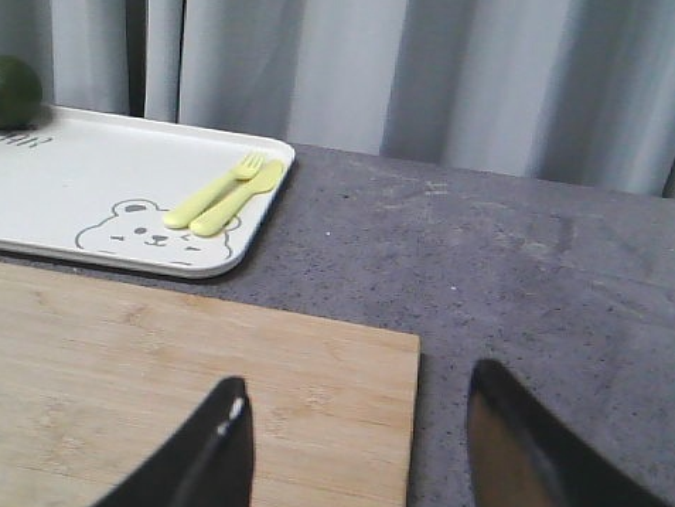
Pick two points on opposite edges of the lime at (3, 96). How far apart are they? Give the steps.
True size ≈ 6.8 cm
Edge pixels: (3, 55), (3, 128)
Size in pixels = 128 - 55 = 73 px
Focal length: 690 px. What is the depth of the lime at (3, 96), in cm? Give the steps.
Depth = focal length * true size / size in pixels = 690 * 6.8 / 73 = 64.3 cm
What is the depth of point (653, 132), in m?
0.719
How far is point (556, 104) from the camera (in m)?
0.720
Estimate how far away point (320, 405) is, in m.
0.367
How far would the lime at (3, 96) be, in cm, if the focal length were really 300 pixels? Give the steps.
Depth = focal length * true size / size in pixels = 300 * 6.8 / 73 = 27.9 cm
